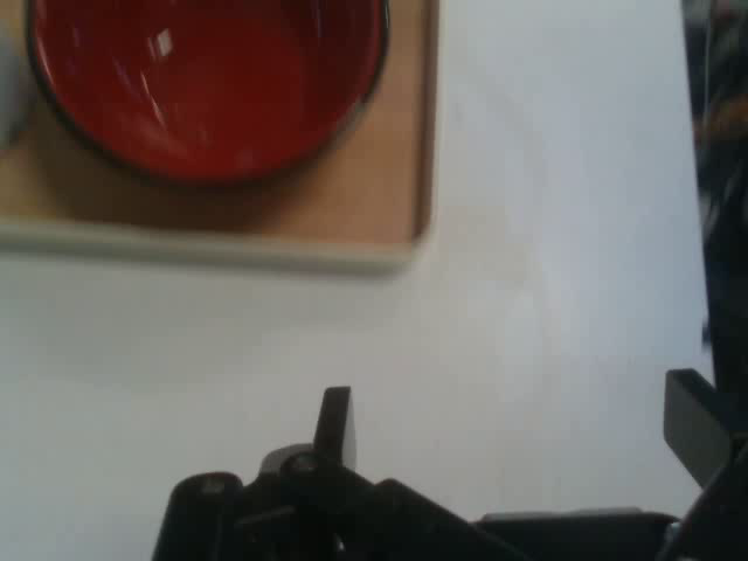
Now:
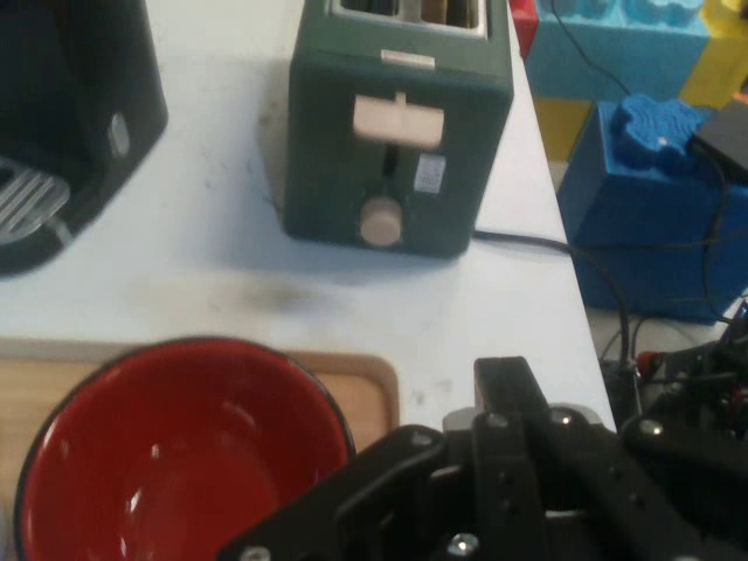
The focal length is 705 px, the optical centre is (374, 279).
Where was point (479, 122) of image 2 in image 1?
out of view
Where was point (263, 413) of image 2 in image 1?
out of view
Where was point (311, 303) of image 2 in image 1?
out of view
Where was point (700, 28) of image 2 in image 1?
out of view
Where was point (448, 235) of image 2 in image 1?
out of view
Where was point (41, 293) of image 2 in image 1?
out of view
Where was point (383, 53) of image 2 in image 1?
out of view
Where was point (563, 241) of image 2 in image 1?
out of view
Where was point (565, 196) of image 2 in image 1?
out of view
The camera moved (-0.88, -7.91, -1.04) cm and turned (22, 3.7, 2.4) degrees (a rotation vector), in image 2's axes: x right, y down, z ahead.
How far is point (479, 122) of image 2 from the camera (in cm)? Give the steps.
Match in image 1: out of view, so can't triangulate
Depth ≈ 40.8 cm
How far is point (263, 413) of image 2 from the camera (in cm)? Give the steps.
Match in image 1: out of view, so can't triangulate
Depth ≈ 38.6 cm
